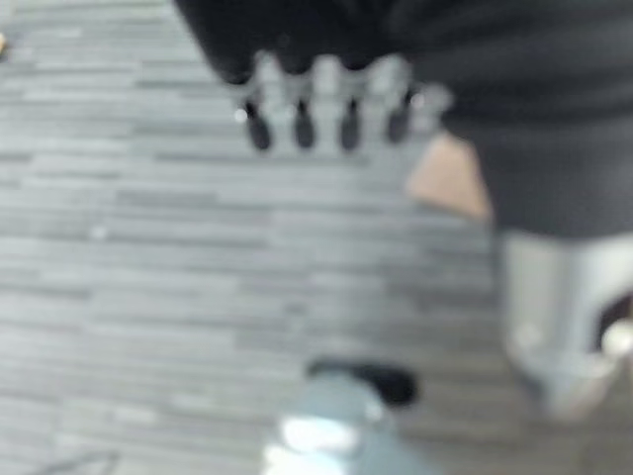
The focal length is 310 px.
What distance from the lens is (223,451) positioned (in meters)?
0.553

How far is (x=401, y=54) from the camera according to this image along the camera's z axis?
0.080 metres

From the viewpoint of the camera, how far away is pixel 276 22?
8.3cm

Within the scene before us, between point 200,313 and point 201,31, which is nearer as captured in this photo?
point 201,31

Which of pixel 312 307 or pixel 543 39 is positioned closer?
pixel 543 39

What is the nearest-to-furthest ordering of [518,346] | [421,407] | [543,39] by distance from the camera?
[543,39] → [518,346] → [421,407]

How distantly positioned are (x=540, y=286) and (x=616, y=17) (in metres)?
0.082

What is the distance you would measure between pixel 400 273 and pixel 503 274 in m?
0.443

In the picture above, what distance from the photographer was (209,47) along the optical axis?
9.0cm

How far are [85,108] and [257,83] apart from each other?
82.3 centimetres

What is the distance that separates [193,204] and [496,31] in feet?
2.080

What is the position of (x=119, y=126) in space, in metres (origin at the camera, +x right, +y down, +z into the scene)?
(-0.447, -0.283, 0.677)

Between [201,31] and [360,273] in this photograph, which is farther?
[360,273]

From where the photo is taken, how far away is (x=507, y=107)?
0.075 metres

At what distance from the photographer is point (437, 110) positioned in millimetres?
85

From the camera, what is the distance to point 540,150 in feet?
0.260

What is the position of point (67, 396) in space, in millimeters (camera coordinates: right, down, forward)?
(-498, 275, 599)

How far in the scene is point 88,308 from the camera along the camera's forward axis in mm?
604

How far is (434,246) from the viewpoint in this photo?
56.7cm

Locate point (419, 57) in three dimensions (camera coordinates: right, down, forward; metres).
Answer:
(0.024, -0.050, 0.078)

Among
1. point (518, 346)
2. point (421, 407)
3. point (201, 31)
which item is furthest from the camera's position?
point (421, 407)

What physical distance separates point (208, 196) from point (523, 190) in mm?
612

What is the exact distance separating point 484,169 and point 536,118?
20 mm
